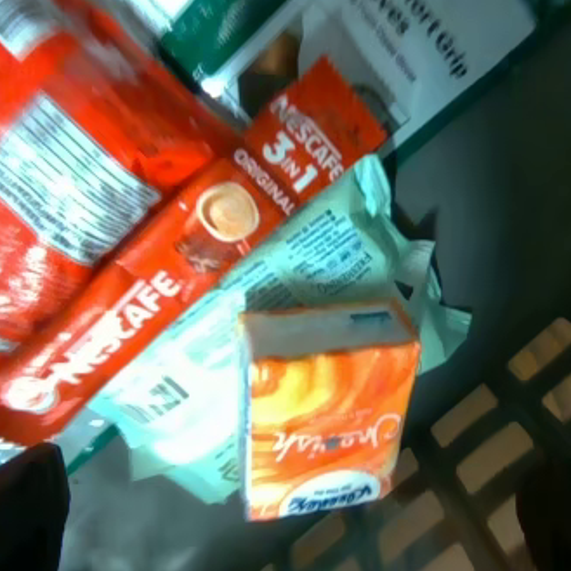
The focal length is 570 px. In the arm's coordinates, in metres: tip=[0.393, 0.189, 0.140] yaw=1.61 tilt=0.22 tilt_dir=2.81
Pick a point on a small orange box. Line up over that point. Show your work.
Small orange box: pixel (334, 354)
Where the gripper would land: (268, 336)
Offset right in the picture ~ 0.018 m
Offset up in the picture ~ -0.004 m
Picture right, in the arm's axes = (cos(yaw), sin(yaw)) = (cos(1.61), sin(1.61)) = (-0.039, 0.999)
Picture up, in the arm's axes = (-sin(yaw), cos(yaw)) = (-0.999, -0.039)
Move = offset right * picture right + offset up * picture up = 0.018 * (-0.039, 0.999) + (-0.004) * (-0.999, -0.039) = (0.003, 0.018) m
New position = tip + move = (0.393, 0.189) + (0.003, 0.018) = (0.396, 0.207) m
Distance to move = sqrt(0.003**2 + 0.018**2) = 0.018 m
Lined up before the move (within 0.02 m)? 0.018 < 0.02, so yes
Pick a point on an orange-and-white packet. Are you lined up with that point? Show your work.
Orange-and-white packet: pixel (315, 131)
Where the gripper would land: (268, 336)
Offset right in the picture ~ 0.014 m
Offset up in the picture ~ 0.057 m
Picture right, in the arm's axes = (cos(yaw), sin(yaw)) = (cos(1.61), sin(1.61)) = (-0.039, 0.999)
Picture up, in the arm's axes = (-sin(yaw), cos(yaw)) = (-0.999, -0.039)
Move = offset right * picture right + offset up * picture up = 0.014 * (-0.039, 0.999) + 0.057 * (-0.999, -0.039) = (-0.057, 0.012) m
New position = tip + move = (0.393, 0.189) + (-0.057, 0.012) = (0.336, 0.201) m
Distance to move = sqrt((-0.057)**2 + 0.012**2) = 0.058 m
Lined up (within 0.02 m)? 0.058 >= 0.02, so no
